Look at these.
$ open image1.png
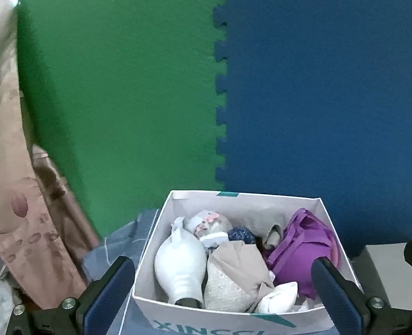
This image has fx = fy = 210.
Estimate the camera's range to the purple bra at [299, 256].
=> 25.9 cm.
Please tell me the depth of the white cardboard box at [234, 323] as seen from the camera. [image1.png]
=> 19.6 cm.
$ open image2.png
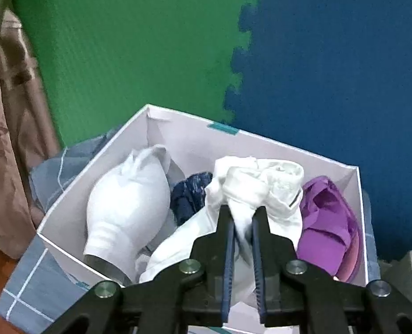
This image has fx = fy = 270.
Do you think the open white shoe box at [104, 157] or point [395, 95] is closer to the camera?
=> The open white shoe box at [104, 157].
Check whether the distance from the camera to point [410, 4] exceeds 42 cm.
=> No.
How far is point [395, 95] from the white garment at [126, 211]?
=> 40.5 cm.
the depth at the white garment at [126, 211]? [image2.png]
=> 23.3 cm.
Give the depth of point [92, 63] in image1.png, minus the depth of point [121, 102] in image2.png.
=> -13.3 cm.
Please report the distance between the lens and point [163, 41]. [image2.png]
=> 43.9 cm.
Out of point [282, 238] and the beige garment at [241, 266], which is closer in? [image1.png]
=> The beige garment at [241, 266].
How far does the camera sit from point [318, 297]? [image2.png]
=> 6.2 cm.
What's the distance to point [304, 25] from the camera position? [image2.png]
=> 33.2 cm.
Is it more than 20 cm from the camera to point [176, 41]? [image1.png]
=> Yes.
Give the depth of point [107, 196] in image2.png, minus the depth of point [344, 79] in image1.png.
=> -10.8 cm.
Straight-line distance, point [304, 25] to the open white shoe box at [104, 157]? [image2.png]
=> 31.8 cm.
